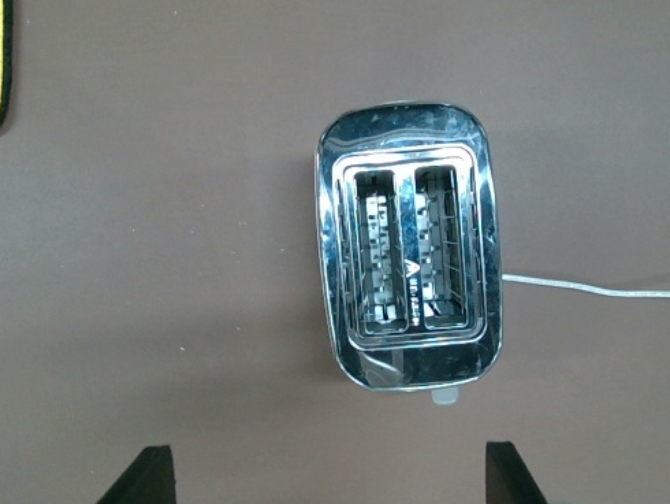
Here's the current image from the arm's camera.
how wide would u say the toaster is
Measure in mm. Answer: roughly 153 mm
